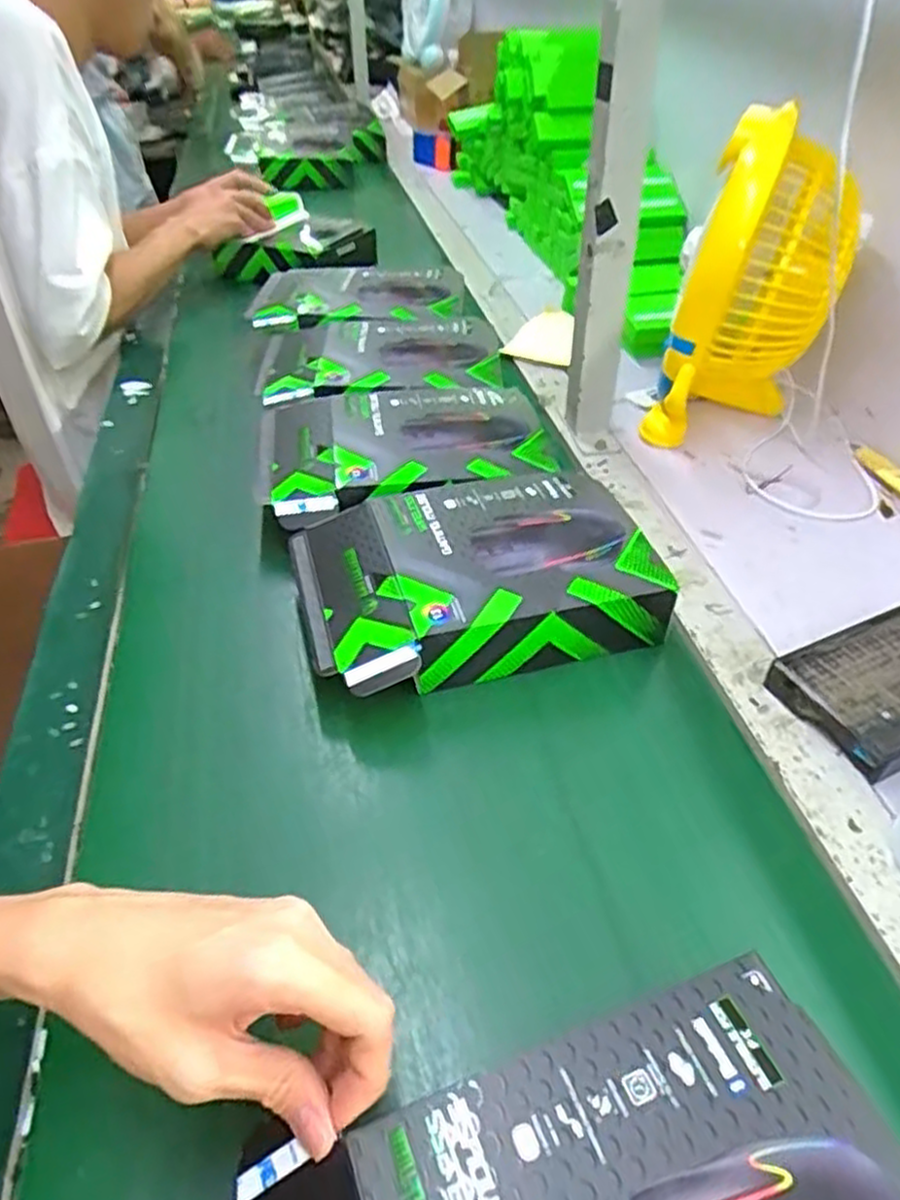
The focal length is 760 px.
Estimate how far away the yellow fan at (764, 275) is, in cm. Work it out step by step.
Endpoints: (789, 101), (681, 444)
Actual span ~ 32.9 cm
Apparent span = sqrt((789 - 681)**2 + (444 - 101)**2) = 360 px
Distance = focal length * actual span / apparent span = 760 * 32.9 / 360 = 69.5 cm
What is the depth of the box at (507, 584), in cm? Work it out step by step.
Endpoints: (305, 646), (674, 577)
Actual span ~ 27.3 cm
Apparent span = sqrt((674 - 305)**2 + (646 - 577)**2) = 375 px
Distance = focal length * actual span / apparent span = 760 * 27.3 / 375 = 55.3 cm
